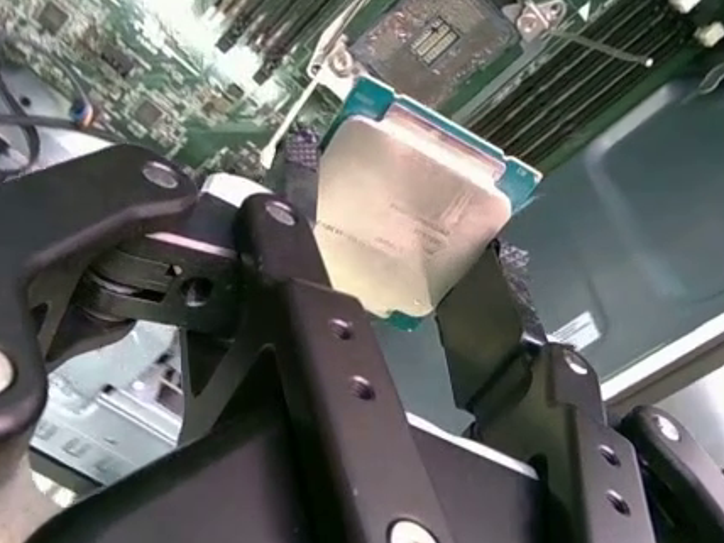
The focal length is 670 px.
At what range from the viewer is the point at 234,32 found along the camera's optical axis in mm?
296

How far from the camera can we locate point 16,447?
60 mm

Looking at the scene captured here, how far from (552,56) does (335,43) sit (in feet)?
0.324

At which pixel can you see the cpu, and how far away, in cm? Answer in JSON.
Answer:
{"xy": [411, 219], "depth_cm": 14.6}

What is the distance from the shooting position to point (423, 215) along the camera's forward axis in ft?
0.477

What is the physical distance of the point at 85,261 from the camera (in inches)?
3.42

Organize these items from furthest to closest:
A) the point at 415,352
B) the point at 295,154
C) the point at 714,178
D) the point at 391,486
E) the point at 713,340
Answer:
the point at 415,352, the point at 714,178, the point at 713,340, the point at 295,154, the point at 391,486

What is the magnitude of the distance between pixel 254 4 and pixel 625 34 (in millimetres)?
164

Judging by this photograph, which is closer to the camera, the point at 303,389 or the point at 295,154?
the point at 303,389

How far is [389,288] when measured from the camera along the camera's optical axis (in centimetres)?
15.7

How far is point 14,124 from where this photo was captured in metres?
0.308

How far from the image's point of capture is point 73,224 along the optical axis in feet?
0.275

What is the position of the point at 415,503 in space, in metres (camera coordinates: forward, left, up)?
(0.067, -0.005, -0.023)

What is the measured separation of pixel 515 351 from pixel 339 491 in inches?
2.80

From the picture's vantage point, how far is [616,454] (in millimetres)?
96

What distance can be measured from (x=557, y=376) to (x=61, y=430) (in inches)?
11.57

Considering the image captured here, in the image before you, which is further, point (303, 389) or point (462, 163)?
point (462, 163)

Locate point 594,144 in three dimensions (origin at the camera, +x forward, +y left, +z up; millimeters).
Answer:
(330, -113, 62)
